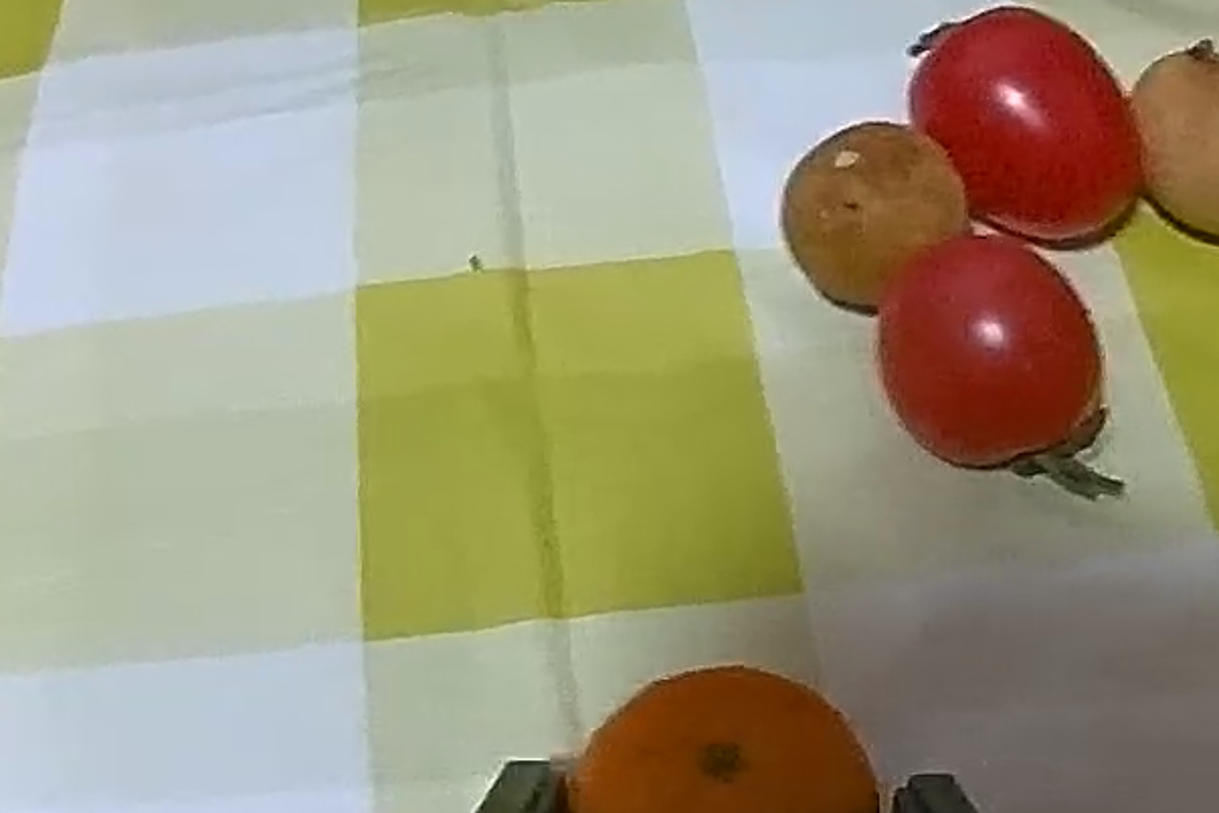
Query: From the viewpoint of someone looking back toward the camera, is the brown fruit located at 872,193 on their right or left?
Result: left
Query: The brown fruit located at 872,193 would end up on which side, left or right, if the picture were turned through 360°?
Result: right
